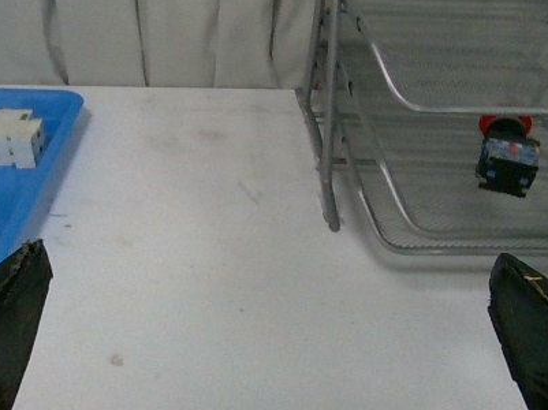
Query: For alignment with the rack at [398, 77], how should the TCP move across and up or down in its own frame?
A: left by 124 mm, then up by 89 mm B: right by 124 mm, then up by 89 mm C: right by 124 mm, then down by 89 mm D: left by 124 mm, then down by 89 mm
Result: C: right by 124 mm, then down by 89 mm
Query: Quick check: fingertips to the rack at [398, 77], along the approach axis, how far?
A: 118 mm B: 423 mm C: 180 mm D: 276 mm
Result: D: 276 mm
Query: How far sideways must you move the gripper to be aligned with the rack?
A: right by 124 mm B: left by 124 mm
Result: A: right by 124 mm
